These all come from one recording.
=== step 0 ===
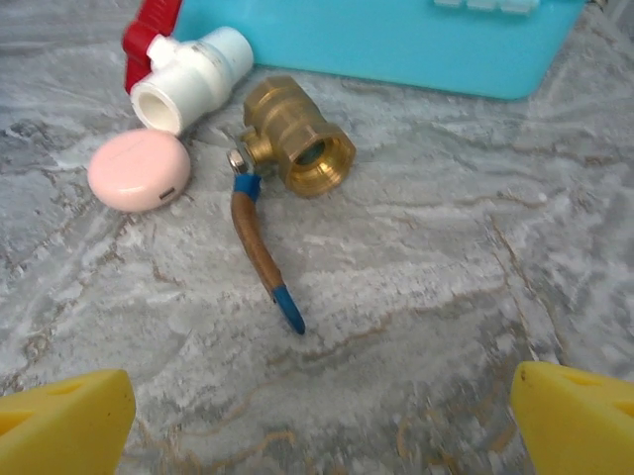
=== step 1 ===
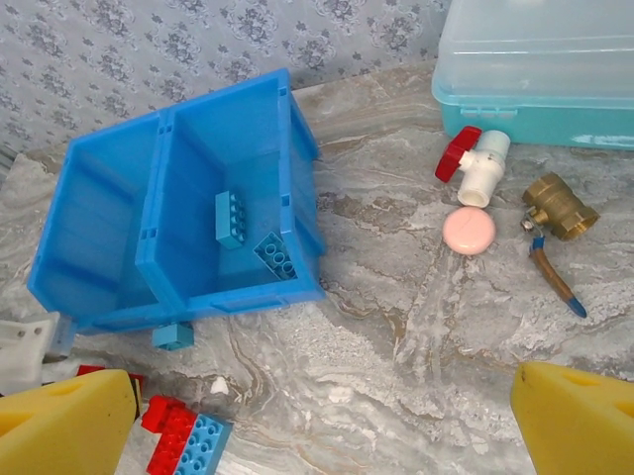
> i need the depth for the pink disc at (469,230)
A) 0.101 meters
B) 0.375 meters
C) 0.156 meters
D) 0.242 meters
B
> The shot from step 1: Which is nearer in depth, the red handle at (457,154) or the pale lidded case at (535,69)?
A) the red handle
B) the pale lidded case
B
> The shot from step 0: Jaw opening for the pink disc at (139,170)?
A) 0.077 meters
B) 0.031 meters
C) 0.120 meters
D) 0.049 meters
D
